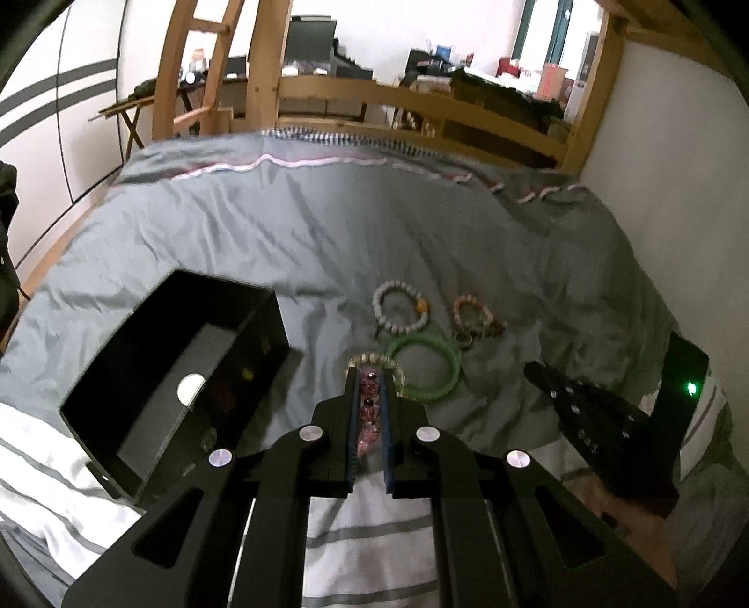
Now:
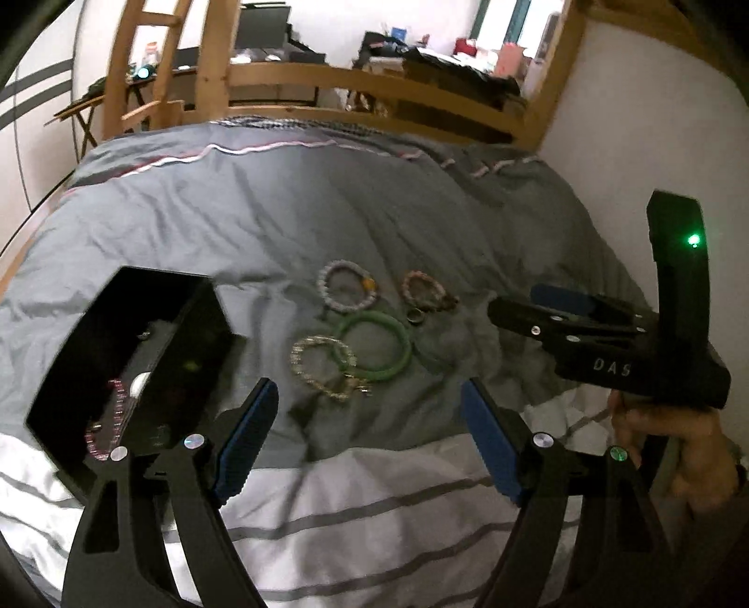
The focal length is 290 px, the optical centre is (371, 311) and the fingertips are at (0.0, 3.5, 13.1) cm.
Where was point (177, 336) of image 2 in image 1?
[236, 343]
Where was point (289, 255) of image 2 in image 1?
[344, 271]
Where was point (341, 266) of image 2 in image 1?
[394, 287]
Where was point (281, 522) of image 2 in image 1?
[322, 531]
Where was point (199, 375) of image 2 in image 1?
[251, 384]
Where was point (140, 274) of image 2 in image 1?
[195, 278]
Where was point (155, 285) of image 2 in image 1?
[210, 291]
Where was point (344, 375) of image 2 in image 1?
[395, 394]
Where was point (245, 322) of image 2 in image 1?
[300, 335]
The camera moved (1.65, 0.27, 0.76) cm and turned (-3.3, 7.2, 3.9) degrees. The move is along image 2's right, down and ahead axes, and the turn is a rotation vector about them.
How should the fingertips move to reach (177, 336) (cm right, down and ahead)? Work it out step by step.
In image 1: (236, 343)
Lens distortion: too large to triangulate
Depth by eye ≈ 15.0 cm
Right of the camera ≈ -12.1 cm
Down from the camera ≈ 1.5 cm
Offset = (right, down, depth) - fingertips = (-12.1, 1.5, 15.0) - (0.0, 3.5, 13.1) = (-12.1, -2.0, 1.9) cm
If I closed now, would that point be between the fingertips? no
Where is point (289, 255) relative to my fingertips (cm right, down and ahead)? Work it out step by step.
In image 1: (344, 271)
Lens distortion: too large to triangulate
Depth by eye ≈ 30.4 cm
Right of the camera ≈ -9.0 cm
Down from the camera ≈ -6.2 cm
Offset = (right, down, depth) - fingertips = (-9.0, -6.2, 30.4) - (0.0, 3.5, 13.1) = (-9.0, -9.7, 17.3) cm
If I closed now, would that point be between the fingertips? no
